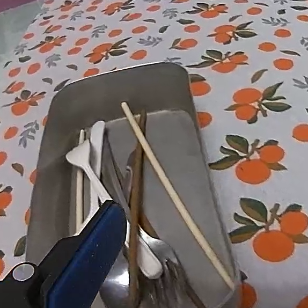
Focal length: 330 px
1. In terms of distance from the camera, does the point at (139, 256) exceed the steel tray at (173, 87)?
no
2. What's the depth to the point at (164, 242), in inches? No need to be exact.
9 in
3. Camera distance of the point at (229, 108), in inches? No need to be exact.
12 in
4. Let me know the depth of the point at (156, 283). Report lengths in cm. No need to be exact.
21 cm
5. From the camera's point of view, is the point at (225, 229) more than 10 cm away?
yes
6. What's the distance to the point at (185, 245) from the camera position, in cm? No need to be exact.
22 cm
